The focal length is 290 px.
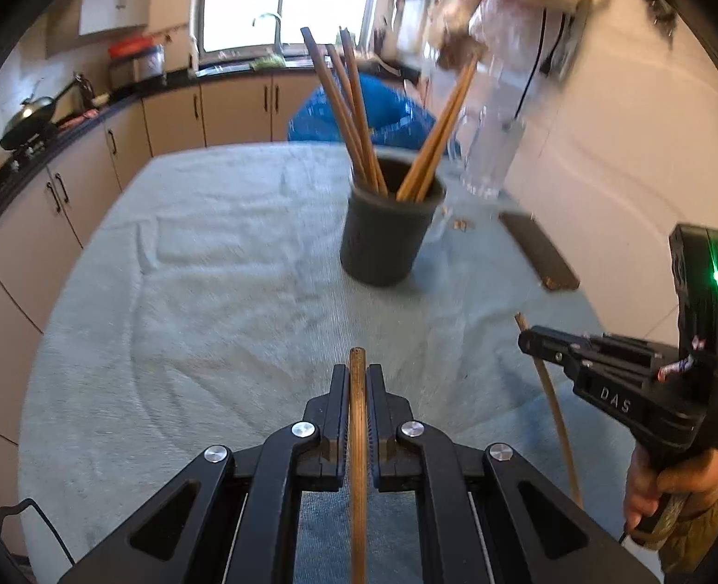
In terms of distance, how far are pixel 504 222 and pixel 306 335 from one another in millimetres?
351

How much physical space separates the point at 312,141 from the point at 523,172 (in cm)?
53.6

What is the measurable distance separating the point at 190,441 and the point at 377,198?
0.223m

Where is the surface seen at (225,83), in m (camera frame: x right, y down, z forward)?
(-0.631, -0.999, 0.978)

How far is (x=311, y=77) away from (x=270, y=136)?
376mm

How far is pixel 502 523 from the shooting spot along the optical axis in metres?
0.042

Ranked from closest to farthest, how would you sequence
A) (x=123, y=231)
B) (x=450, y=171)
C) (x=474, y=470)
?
1. (x=474, y=470)
2. (x=123, y=231)
3. (x=450, y=171)

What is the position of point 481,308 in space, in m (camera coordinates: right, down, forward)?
(0.127, 0.017, 0.276)

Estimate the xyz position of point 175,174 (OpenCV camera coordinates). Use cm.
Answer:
(-30.3, -19.8, 37.2)

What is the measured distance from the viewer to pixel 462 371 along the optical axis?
226 mm

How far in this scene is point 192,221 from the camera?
29.9cm

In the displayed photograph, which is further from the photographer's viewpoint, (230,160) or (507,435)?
(230,160)

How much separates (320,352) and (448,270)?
0.561 feet

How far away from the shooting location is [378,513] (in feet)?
0.474

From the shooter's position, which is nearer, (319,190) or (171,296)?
(171,296)

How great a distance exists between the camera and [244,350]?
0.209 metres

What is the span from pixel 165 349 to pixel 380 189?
22.7cm

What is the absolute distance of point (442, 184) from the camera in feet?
0.750

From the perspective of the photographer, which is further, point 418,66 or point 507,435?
point 418,66

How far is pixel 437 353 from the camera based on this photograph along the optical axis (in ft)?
0.769

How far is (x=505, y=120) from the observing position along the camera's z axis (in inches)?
13.69

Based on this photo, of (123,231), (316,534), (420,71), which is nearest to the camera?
(316,534)

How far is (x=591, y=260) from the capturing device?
404mm
